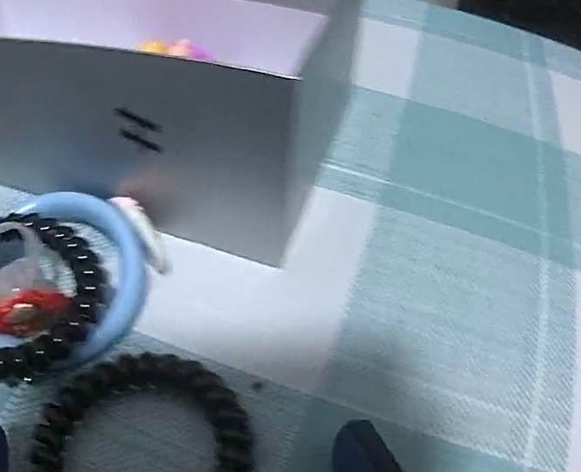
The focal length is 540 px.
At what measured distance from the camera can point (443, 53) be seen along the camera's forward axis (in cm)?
26.2

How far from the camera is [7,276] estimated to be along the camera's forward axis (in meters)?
0.124

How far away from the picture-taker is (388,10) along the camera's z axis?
293 millimetres

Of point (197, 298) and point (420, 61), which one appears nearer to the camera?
point (197, 298)

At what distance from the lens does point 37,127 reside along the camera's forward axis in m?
0.146

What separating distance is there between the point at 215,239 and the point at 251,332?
0.101 ft

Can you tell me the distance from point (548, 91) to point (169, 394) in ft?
0.768

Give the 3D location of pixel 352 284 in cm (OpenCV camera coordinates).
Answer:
(1.8, 1.4, 15.8)

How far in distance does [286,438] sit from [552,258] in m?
0.112

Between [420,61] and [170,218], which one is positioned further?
[420,61]

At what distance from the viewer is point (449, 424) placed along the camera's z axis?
0.130m

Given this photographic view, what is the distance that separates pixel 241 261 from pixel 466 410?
77 millimetres

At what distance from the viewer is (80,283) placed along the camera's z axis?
131 mm

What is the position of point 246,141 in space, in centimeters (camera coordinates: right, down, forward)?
(-1.0, -2.3, 12.9)

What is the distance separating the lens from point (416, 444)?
0.126 metres

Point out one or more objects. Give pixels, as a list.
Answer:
- black coiled hair tie [143,459]

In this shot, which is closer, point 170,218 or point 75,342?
point 75,342

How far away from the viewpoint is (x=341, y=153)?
0.198 m
